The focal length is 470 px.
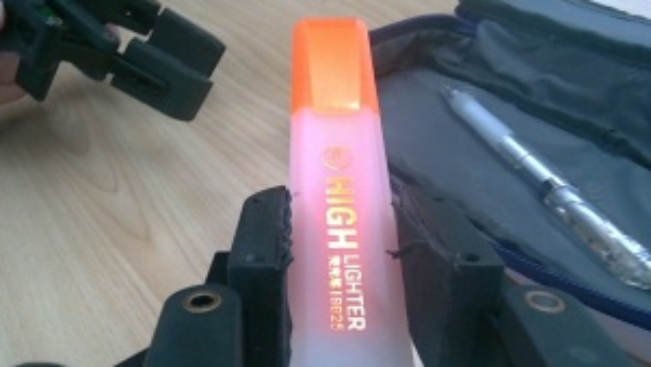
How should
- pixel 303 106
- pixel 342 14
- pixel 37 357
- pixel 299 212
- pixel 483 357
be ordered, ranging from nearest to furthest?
1. pixel 483 357
2. pixel 299 212
3. pixel 303 106
4. pixel 37 357
5. pixel 342 14

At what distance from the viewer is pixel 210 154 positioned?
25.2 centimetres

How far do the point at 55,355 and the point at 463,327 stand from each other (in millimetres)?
168

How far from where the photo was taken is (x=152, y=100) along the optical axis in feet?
0.69

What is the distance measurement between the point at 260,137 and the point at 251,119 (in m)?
0.02

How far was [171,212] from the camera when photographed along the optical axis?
0.736ft

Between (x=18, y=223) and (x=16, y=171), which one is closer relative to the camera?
(x=18, y=223)

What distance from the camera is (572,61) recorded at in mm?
252

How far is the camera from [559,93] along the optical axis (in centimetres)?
25.5

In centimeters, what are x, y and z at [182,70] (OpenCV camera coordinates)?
(-6.3, -5.0, 20.6)

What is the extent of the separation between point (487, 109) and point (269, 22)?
0.17 metres

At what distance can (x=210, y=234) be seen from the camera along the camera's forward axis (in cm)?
21.4

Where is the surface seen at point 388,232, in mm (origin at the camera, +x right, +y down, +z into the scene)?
(13, 10, 95)

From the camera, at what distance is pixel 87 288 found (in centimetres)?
19.6

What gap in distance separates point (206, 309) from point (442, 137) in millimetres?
196

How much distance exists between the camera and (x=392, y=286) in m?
0.09

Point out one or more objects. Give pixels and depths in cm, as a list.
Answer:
- orange highlighter (342,253): 9.2 cm
- mechanical pencil (561,193): 20.6 cm

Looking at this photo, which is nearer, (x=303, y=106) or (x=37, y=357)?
(x=303, y=106)
